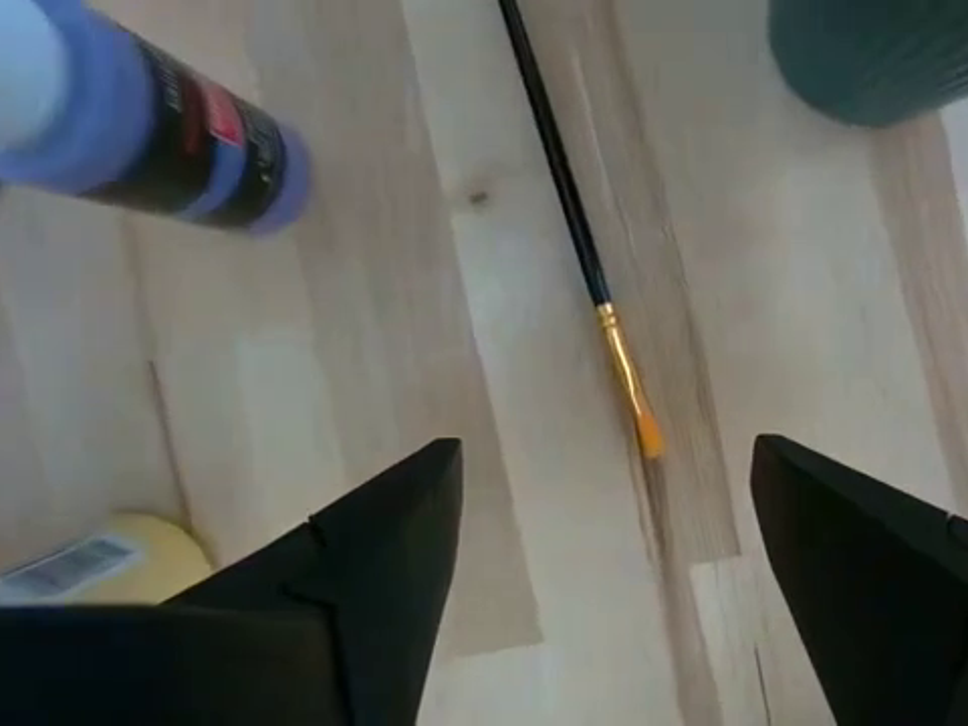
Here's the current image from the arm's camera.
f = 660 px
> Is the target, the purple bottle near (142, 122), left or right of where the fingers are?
left
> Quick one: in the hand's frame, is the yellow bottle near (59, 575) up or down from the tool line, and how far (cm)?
4.5 down
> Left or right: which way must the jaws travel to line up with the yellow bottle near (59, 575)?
left
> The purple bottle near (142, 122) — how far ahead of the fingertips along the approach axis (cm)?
2.7
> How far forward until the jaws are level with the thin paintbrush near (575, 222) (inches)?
3.2
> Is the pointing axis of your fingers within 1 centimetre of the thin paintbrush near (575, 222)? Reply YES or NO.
NO
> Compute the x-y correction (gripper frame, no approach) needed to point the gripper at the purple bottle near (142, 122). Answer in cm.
8.6 left, then 5.4 up
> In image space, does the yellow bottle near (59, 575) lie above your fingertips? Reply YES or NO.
NO
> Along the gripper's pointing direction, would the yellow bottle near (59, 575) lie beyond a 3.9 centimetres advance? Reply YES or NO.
NO
